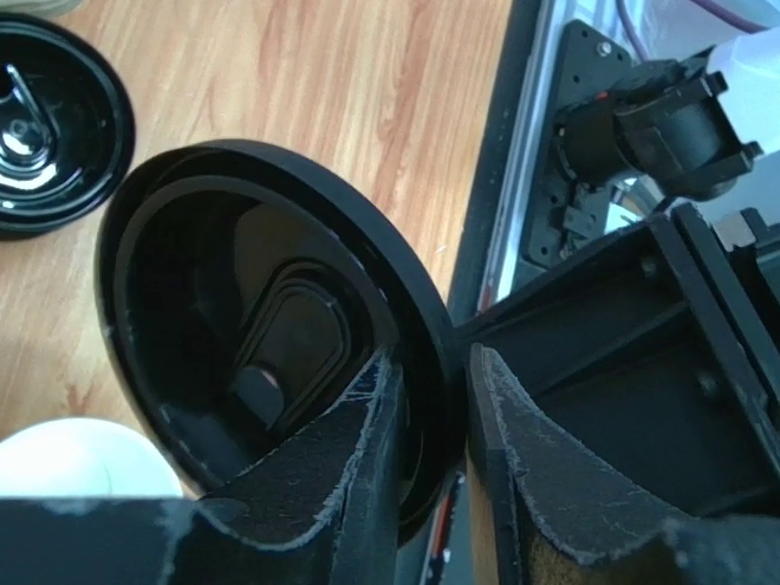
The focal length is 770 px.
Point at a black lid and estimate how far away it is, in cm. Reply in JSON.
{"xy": [10, 123], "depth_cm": 31.7}
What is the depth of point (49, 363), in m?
0.379
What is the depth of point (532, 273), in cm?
55.4
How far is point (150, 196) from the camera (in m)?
0.149
